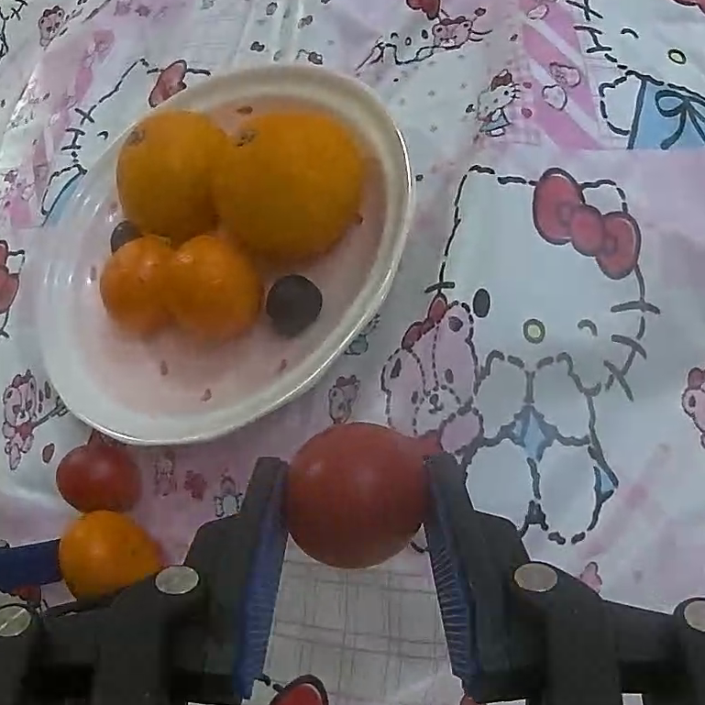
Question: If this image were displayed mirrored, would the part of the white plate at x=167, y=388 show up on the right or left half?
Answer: right

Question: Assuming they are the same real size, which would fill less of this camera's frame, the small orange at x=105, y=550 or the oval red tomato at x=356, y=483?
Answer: the small orange

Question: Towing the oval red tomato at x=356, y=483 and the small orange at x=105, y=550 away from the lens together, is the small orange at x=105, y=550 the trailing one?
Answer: no

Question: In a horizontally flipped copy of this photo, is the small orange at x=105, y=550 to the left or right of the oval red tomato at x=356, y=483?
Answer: right

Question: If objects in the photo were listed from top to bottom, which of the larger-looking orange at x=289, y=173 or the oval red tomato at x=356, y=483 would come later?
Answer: the oval red tomato

